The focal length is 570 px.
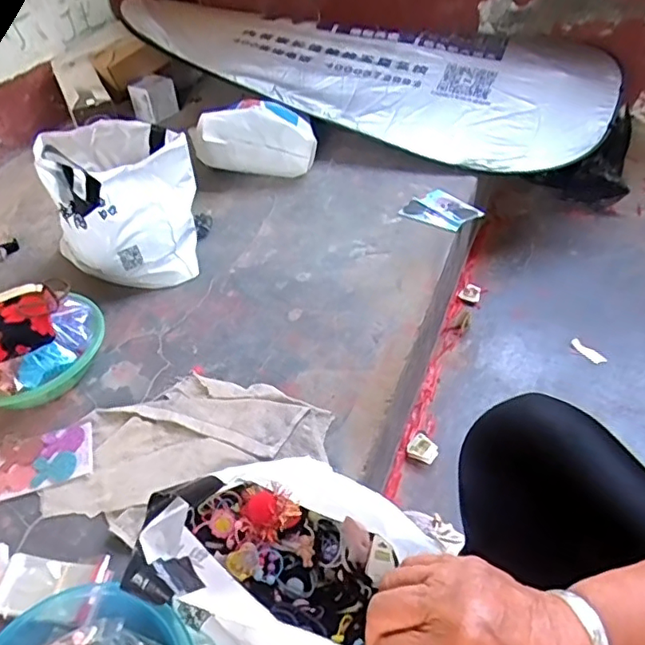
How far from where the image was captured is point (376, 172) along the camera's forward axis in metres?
1.443

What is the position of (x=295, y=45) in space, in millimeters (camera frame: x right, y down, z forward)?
(-84, -871, 1790)

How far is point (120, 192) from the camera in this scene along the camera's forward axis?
106.3 cm

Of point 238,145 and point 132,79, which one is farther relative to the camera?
point 132,79

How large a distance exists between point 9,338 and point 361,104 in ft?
3.739

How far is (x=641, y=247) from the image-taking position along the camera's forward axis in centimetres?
143.6

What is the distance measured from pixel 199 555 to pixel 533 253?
1208 millimetres

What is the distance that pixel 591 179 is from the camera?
5.088 ft

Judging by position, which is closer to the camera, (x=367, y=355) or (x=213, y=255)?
(x=367, y=355)

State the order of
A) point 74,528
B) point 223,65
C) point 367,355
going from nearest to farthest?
1. point 74,528
2. point 367,355
3. point 223,65

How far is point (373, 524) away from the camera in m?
0.610

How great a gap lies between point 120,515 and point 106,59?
1398 mm

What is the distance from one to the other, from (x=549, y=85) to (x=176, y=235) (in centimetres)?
118.3

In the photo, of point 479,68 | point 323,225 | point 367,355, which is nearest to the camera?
point 367,355

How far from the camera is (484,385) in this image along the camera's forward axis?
3.677ft

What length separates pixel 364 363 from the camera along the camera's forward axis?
0.931m

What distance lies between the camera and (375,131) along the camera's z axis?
1.457 m

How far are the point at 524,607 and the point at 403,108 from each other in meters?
1.479

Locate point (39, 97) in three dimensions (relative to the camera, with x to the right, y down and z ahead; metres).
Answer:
(-0.824, -0.654, 1.654)

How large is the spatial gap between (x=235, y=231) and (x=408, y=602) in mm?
1061

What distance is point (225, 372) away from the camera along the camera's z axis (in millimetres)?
932

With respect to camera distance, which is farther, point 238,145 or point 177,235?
point 238,145

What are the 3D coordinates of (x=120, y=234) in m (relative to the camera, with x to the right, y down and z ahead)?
(-0.372, -0.163, 1.050)
